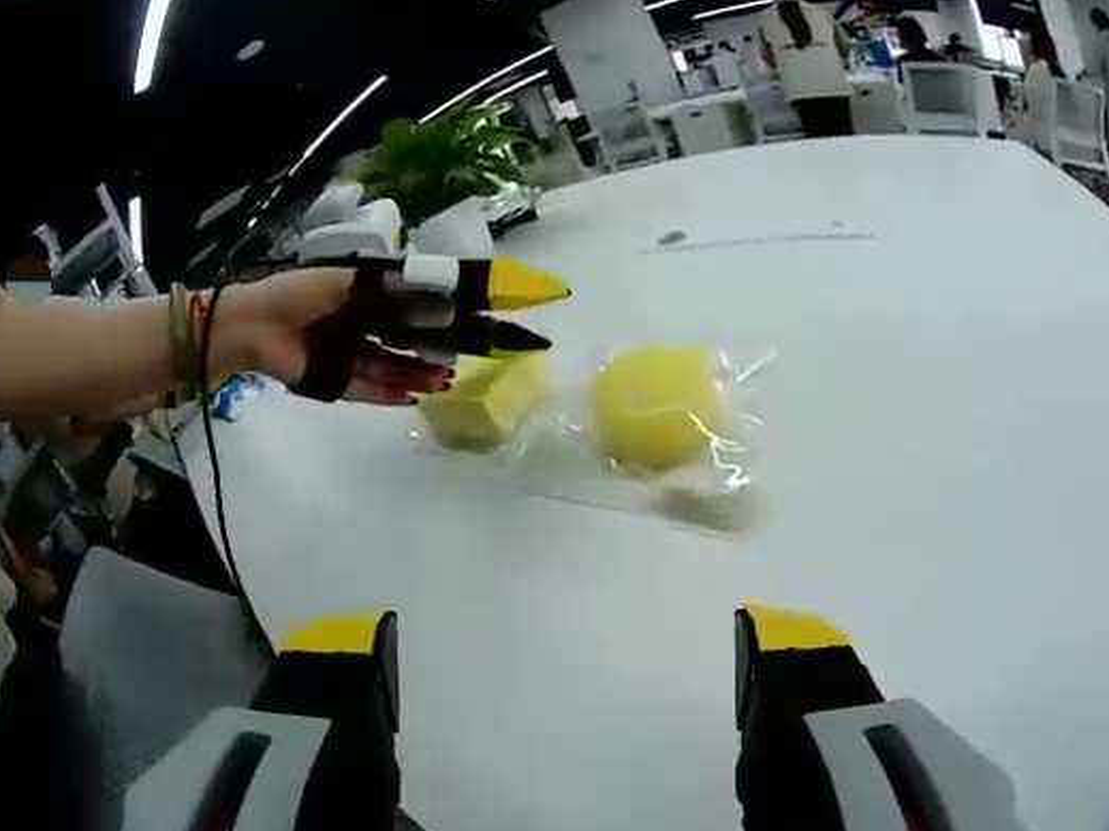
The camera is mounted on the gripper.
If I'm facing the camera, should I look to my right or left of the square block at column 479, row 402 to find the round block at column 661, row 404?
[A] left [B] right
A

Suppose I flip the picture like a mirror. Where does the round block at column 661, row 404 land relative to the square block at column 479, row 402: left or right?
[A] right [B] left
B

